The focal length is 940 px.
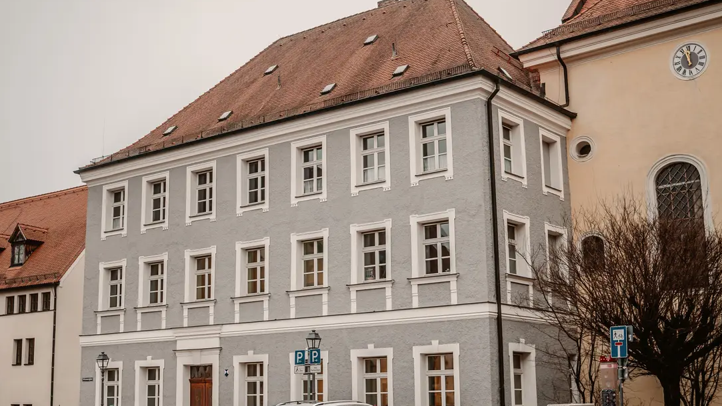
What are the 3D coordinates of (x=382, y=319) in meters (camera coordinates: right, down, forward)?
(0.64, 3.53, 28.27)

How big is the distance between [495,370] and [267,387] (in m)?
8.25

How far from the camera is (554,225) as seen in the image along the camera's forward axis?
3096 cm

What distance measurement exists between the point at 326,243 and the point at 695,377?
11.7 meters

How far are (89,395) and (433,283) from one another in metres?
15.7

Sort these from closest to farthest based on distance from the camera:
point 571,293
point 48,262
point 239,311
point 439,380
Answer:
1. point 571,293
2. point 439,380
3. point 239,311
4. point 48,262

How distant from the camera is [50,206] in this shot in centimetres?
5193

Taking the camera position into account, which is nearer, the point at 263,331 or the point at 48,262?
the point at 263,331

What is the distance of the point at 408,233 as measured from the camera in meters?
28.5

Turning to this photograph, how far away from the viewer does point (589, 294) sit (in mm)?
21913

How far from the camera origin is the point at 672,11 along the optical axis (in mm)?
30215

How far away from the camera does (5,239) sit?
50.8 metres

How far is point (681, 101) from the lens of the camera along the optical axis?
30.3m

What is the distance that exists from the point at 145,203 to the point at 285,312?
8.59 m

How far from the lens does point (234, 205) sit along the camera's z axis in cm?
3304

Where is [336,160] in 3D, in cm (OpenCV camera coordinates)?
(-81, -139, 3071)

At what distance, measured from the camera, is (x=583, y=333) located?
23745 millimetres

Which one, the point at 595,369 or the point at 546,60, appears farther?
the point at 546,60

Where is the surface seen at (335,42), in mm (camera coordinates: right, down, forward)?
(-1037, -6332, 37160)

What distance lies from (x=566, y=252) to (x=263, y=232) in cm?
1135

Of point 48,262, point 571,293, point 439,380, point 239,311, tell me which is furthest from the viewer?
point 48,262

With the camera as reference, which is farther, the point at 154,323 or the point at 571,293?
the point at 154,323

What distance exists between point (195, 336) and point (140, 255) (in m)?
4.60
